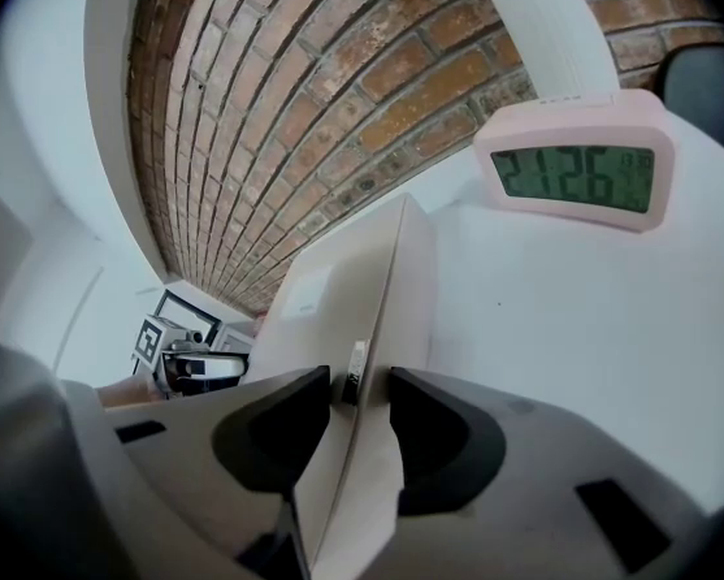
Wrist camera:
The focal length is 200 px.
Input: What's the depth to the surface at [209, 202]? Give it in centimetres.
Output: Its depth is about 52.0cm.
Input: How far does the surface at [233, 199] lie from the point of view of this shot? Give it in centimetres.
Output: I'd estimate 48.9cm.
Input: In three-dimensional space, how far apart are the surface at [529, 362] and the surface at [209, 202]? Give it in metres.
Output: Close to 0.812m.
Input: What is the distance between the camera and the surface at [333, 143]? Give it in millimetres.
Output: Estimated at 303mm.
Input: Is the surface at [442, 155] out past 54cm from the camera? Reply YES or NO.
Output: NO.
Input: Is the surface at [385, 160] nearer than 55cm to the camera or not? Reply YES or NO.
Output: YES.
